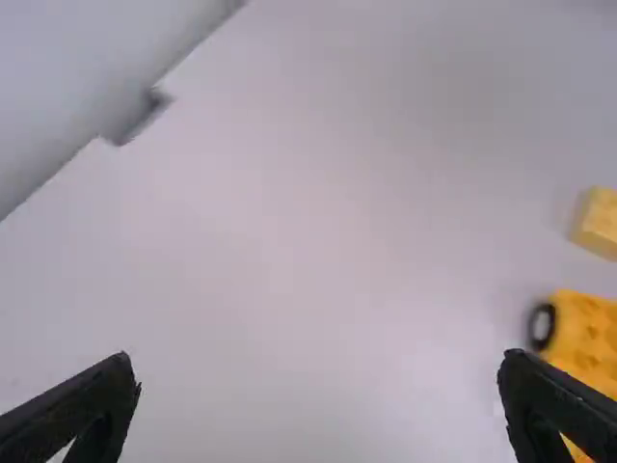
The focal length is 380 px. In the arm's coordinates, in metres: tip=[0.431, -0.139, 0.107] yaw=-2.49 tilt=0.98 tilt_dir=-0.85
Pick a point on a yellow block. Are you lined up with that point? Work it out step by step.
Yellow block: at (594, 231)
Spot straight below the gripper: (345, 415)
Gap right in the picture ≈ 0.160 m
Gap up in the picture ≈ 0.099 m
Picture right, in the arm's axes = (cos(yaw), sin(yaw)) = (cos(-2.49), sin(-2.49)) = (-0.795, -0.606)
Picture up, in the arm's axes = (-sin(yaw), cos(yaw)) = (0.606, -0.795)
Move = gap right × picture right + gap up × picture up = 0.160 × (-0.795, -0.606) + 0.099 × (0.606, -0.795) = (-0.067, -0.176) m
Target = tip + move = (0.431, -0.139) + (-0.067, -0.176) = (0.364, -0.315) m
Distance to move = √((-0.067)² + (-0.176)²) = 0.188 m
Lined up (within 0.02 m)? 0.188 ≥ 0.02, so no
